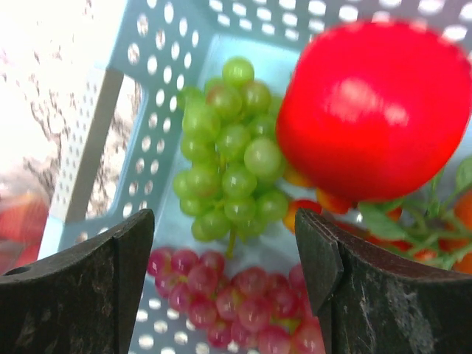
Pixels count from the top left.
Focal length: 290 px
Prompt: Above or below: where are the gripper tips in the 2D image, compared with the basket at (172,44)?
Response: below

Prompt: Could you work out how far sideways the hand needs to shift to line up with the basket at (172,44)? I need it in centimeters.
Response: left by 3.0 cm

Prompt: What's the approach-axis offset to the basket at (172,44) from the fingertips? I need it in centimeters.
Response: 9.0 cm

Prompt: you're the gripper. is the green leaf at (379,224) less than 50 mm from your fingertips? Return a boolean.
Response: false

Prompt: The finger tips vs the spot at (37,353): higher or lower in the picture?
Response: higher

